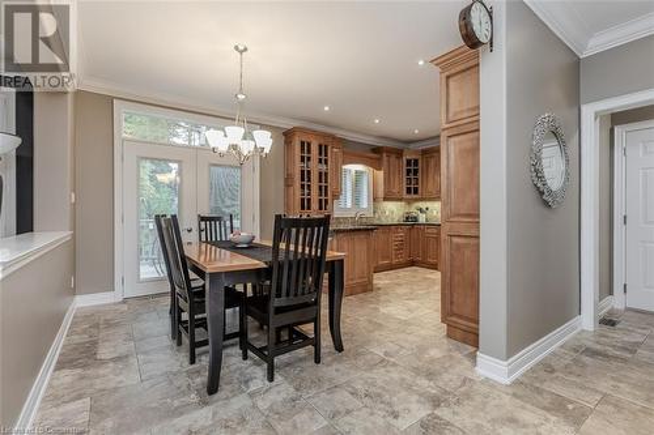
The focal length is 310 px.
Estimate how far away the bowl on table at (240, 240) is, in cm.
310.0
